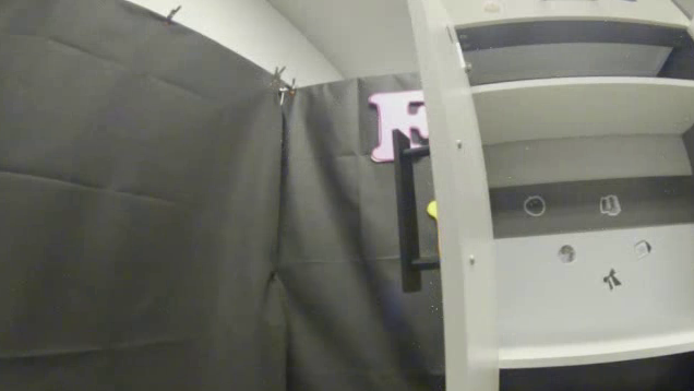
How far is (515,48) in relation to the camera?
1.995 ft

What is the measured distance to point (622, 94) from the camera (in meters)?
0.453

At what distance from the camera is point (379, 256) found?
1066mm

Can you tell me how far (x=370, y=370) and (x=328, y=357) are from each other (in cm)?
15.0

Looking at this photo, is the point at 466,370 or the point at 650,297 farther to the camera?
the point at 650,297

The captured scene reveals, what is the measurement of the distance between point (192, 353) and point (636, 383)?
1105 mm

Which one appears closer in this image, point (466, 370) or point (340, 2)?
point (466, 370)

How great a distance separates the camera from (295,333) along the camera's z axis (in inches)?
43.01

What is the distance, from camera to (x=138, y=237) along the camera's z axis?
2.522ft

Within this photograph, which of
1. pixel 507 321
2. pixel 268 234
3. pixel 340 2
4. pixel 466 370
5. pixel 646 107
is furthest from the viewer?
pixel 340 2

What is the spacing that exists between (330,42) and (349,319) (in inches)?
96.14

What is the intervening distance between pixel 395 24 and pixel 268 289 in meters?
2.294

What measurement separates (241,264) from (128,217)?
0.409 m

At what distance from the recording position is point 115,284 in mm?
684

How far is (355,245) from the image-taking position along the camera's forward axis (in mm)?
1098

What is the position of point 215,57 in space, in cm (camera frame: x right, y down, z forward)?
(-48.7, -59.8, 114.0)

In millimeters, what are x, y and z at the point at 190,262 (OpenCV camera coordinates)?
(-440, 193, 886)

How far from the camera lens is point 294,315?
1.107 meters

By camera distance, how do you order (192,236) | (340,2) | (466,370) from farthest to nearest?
(340,2)
(192,236)
(466,370)

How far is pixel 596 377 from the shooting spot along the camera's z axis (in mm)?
480

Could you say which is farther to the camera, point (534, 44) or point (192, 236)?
point (192, 236)

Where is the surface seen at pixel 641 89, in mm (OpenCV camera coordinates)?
(488, -246, 417)

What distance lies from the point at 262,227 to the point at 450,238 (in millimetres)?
1005
